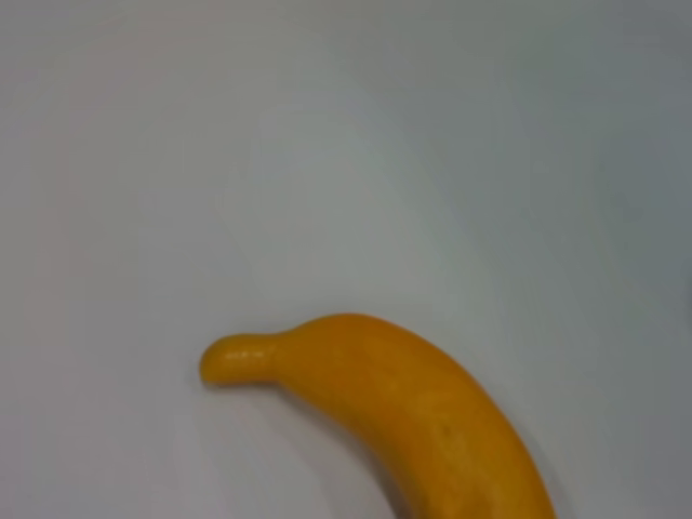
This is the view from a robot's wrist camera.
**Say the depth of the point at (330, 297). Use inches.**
The depth is 9.1in.

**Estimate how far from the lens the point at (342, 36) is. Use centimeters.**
Maybe 31.7cm.

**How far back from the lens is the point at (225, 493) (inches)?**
7.6in.

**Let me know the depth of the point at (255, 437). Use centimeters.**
20.3cm from the camera.

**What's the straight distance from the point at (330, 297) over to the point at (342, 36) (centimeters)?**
Around 14.8cm.

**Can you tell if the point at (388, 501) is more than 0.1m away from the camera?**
yes

